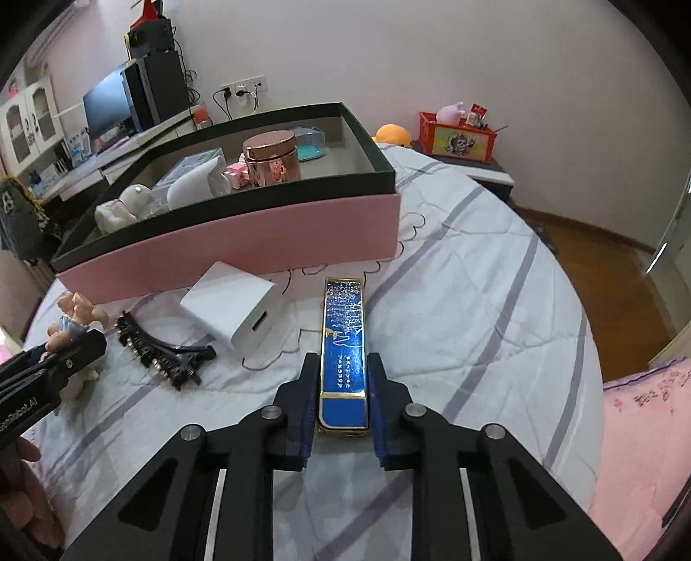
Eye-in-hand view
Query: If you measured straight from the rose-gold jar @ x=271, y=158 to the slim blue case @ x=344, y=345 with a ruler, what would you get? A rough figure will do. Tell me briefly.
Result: That's roughly 16 centimeters.
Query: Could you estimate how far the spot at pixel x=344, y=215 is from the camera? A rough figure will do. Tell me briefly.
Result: Estimated at 14 centimeters.
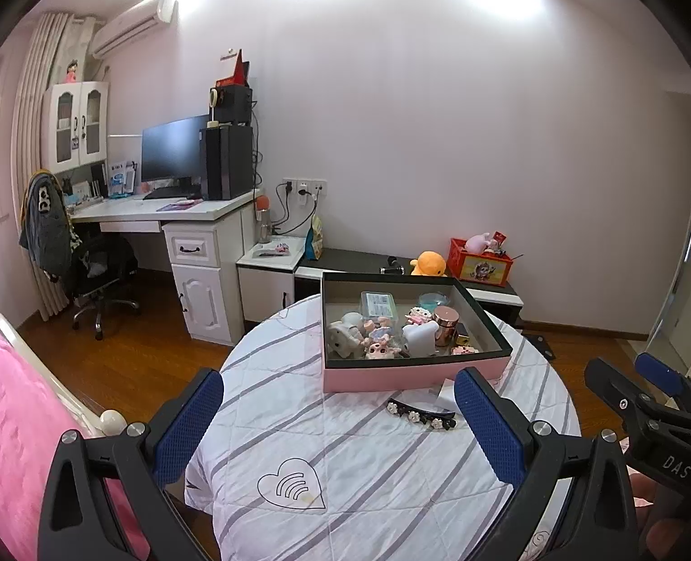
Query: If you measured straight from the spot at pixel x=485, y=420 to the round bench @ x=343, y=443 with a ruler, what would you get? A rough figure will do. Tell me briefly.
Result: That's roughly 24 centimeters.
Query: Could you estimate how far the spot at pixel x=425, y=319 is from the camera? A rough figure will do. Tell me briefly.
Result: Estimated at 47 centimeters.
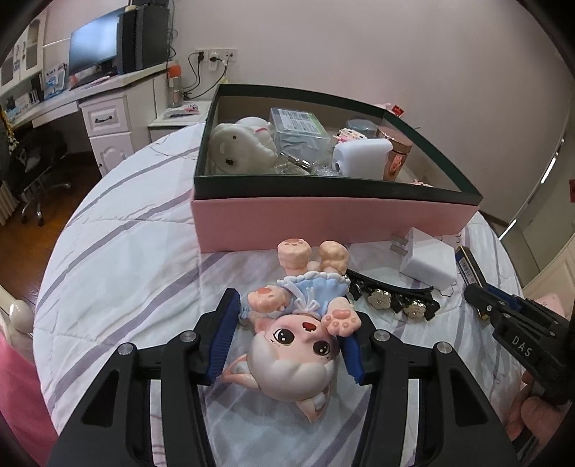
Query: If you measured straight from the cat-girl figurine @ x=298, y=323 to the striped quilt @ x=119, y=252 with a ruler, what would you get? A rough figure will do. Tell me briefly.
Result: That's roughly 13 centimeters.
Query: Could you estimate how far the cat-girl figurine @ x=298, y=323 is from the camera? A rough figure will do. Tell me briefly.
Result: Estimated at 9 centimeters.
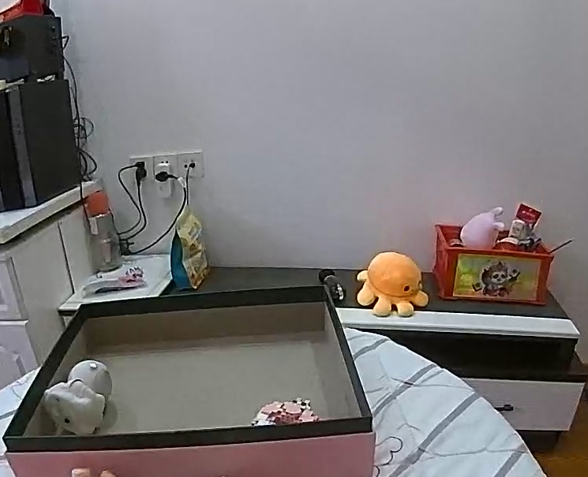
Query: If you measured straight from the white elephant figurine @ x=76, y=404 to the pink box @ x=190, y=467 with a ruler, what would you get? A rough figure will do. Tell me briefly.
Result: That's roughly 12 centimeters.
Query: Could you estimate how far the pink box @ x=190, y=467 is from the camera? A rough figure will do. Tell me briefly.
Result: Estimated at 31 centimeters.
